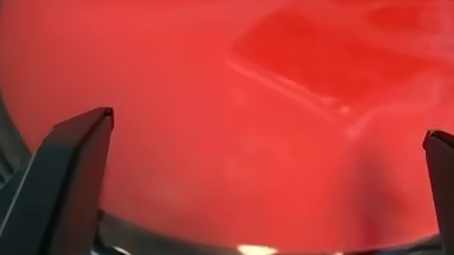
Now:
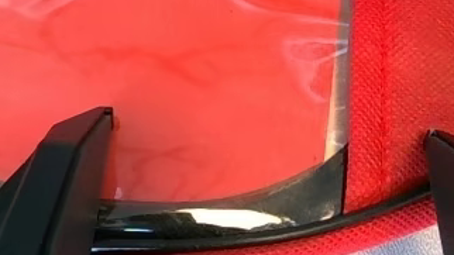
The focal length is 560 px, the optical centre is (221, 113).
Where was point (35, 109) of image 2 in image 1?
[255, 184]
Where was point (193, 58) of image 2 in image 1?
[367, 119]
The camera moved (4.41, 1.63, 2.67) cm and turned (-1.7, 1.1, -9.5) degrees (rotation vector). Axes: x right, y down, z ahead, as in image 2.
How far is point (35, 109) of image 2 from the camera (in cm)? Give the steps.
Same point in image 1: (255, 184)
Lens distortion: small
Without the rotation = (255, 184) rotated by (1.7, -1.1, 9.5) degrees = (233, 171)
Shift in x = 233 − 35 = 198 px
Pixels from centre = 233 − 221 = 12 px
Depth = (focal length × move right − pixels from centre × move ahead) ÷ shift = (560 × 4.41 − 12 × 2.67) ÷ 198 = (2469.6 − 32.04) ÷ 198 = 2437.56 ÷ 198 = 12.3 cm
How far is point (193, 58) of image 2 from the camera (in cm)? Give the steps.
Same point in image 1: (367, 119)
Lens distortion: small
Without the rotation = (367, 119) rotated by (1.7, -1.1, 9.5) degrees = (354, 125)
Shift in x = 354 − 193 = 161 px
Pixels from centre = 354 − 221 = 133 px
Depth = (focal length × move right − pixels from centre × move ahead) ÷ shift = (560 × 4.41 − 133 × 2.67) ÷ 161 = (2469.6 − 355.11) ÷ 161 = 2114.49 ÷ 161 = 13.1 cm
